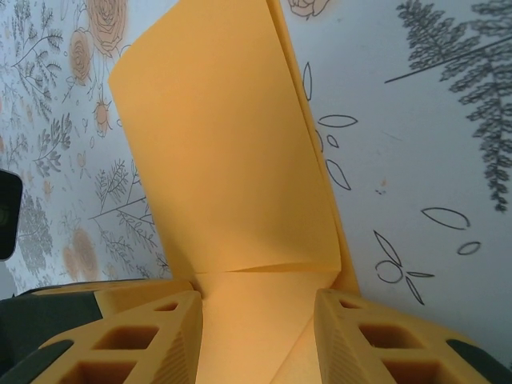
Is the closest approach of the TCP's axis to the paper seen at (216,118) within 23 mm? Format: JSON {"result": false}
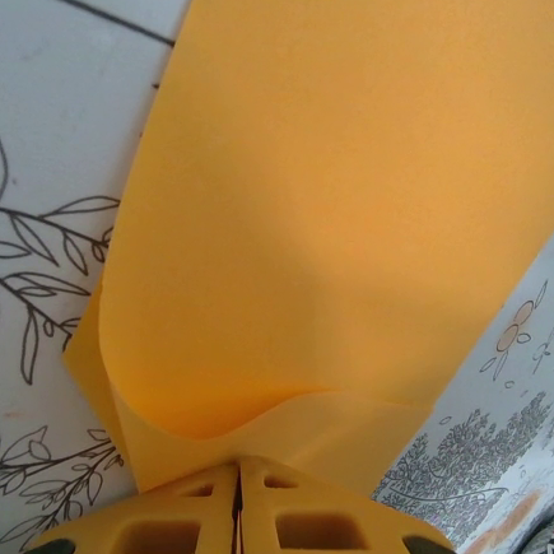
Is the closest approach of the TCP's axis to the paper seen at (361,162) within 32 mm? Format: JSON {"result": false}
